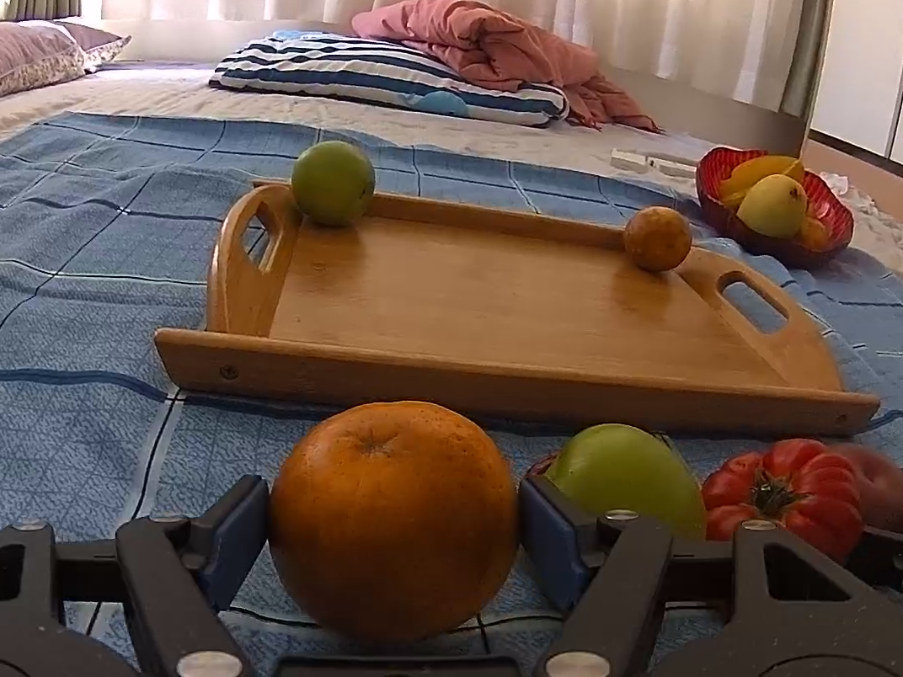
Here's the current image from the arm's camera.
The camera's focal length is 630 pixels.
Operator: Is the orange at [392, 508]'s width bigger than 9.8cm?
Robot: No.
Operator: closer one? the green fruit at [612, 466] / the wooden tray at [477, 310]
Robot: That would be the green fruit.
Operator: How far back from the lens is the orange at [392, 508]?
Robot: Close to 123mm.
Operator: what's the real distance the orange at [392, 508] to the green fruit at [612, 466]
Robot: About 74mm, straight-line.
